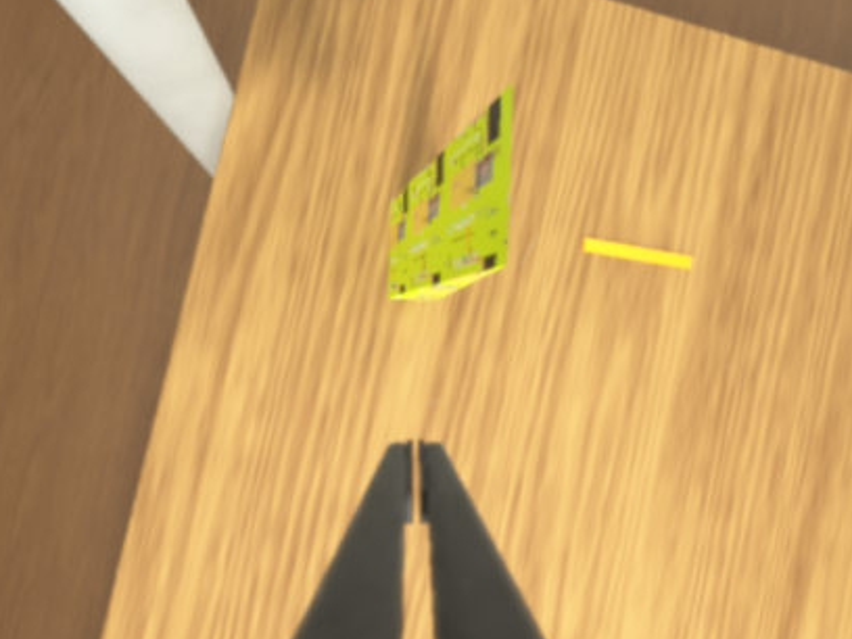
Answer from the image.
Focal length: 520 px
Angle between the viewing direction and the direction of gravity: 8°
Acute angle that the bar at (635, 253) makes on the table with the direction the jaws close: 9°
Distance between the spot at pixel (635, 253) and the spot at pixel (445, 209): 18.0cm
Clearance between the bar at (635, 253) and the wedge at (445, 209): 10.1cm
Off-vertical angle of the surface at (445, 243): 11°
